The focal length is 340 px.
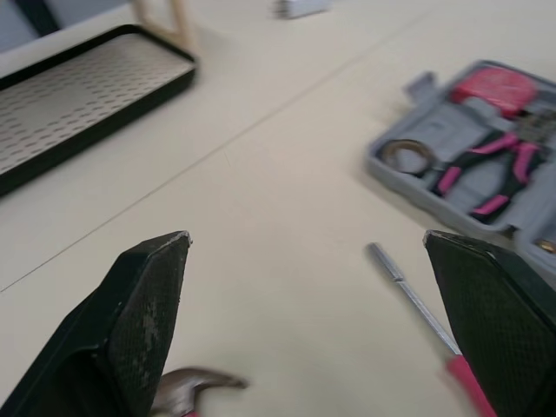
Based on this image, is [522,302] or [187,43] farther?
[187,43]

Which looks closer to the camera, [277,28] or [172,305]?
[172,305]

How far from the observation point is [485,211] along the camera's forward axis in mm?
240

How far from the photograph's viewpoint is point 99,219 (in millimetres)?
295

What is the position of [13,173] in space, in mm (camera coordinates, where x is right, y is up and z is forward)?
(-242, 34, 310)

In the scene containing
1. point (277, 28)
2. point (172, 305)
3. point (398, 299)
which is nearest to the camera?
point (172, 305)

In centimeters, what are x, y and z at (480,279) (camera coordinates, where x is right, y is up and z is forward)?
(4.5, -1.5, 7.6)

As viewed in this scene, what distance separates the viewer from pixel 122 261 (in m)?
0.073

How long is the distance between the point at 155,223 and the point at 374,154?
192 mm

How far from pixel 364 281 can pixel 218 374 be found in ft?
0.367

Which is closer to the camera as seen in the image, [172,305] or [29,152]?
[172,305]

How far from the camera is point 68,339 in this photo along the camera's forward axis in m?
0.057

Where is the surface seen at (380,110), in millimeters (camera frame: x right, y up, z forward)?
(103, 101, 346)

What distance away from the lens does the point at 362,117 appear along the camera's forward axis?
34.2 centimetres

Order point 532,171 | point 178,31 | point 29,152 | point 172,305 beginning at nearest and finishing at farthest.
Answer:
point 172,305
point 532,171
point 29,152
point 178,31

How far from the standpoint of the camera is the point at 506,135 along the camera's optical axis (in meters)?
0.285

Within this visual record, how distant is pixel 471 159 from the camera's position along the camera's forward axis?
0.272 m

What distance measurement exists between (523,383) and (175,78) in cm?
39.1

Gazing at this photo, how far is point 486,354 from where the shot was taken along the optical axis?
0.075 metres

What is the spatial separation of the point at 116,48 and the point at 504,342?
520 mm

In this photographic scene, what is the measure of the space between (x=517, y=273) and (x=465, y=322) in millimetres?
21

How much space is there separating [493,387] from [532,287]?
24mm

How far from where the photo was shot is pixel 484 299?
0.246 ft
